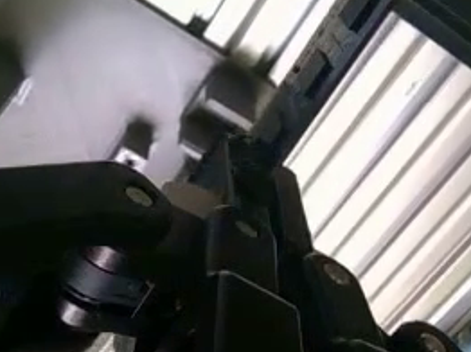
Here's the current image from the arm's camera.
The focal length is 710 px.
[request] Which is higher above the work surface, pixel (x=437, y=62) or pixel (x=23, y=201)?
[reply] Pixel (x=23, y=201).
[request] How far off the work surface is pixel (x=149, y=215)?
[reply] 261 mm.
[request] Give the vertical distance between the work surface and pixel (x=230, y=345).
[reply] 288 mm.
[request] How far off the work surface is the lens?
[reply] 353 mm.
